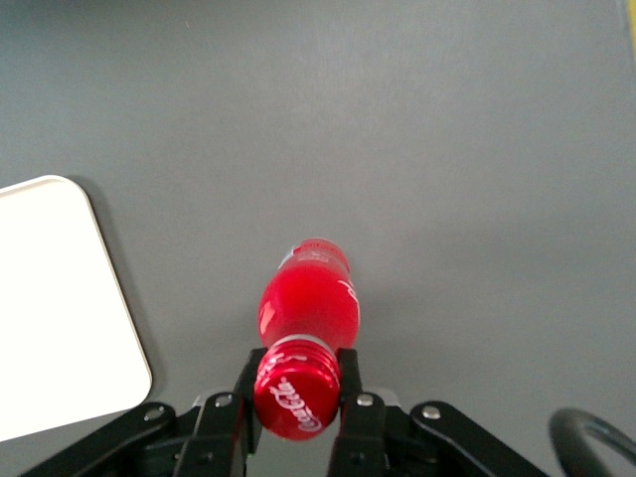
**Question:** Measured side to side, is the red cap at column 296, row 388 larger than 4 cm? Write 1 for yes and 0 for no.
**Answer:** 0

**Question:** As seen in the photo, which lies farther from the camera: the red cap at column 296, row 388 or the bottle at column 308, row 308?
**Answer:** The bottle, by depth.

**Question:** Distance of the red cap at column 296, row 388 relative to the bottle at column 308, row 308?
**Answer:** approx 48 mm

